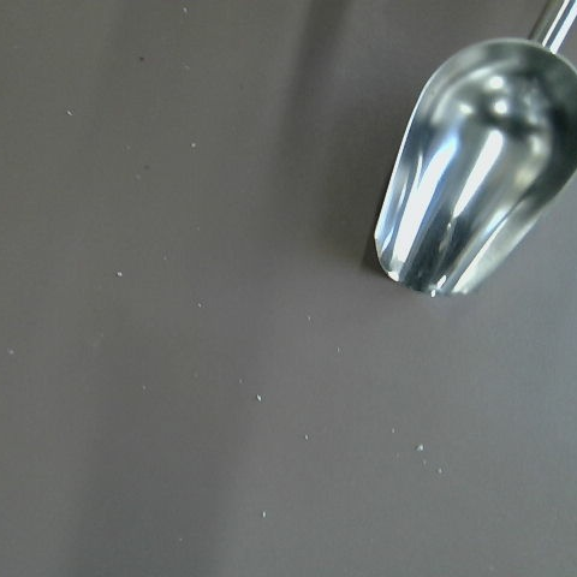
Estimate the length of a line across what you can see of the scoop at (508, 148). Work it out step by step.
True size ~ 9.5 cm
Edge pixels: (415, 109), (570, 175)
Apparent size = sqrt((570 - 415)**2 + (175 - 109)**2) = 168 px
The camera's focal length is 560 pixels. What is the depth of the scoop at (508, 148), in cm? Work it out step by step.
Distance from the camera = focal length * true size / apparent size = 560 * 9.5 / 168 = 31.7 cm
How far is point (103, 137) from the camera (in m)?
0.366
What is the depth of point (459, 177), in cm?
33.0
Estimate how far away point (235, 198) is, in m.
0.358
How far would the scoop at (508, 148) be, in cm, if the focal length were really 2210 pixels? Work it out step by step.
Distance from the camera = focal length * true size / apparent size = 2210 * 9.5 / 168 = 125.0 cm
